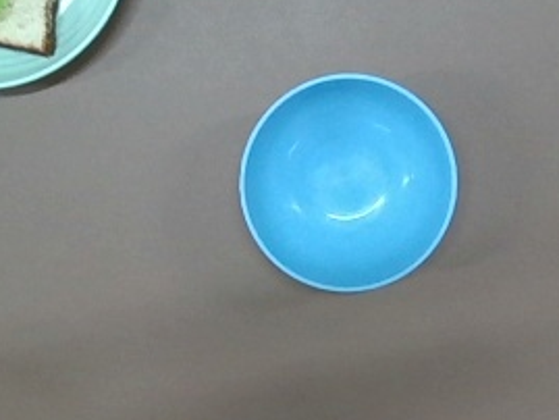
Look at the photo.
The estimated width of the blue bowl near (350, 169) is 13.6 cm.
